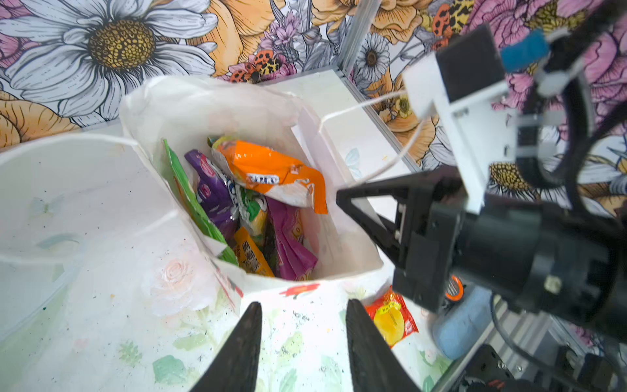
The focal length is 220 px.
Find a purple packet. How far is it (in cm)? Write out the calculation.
Pixel: (216, 199)
Endpoints: (204, 155), (229, 239)
Size in the image = sqrt((229 - 204)^2 + (239 - 155)^2) = 88 px
Actual size ≈ 11.3 cm
Distance from the camera = focal length * actual size / size in the image = 220 * 11.3 / 88 = 28.2 cm
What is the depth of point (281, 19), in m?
0.506
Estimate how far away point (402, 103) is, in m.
0.631
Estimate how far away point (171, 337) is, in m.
0.333
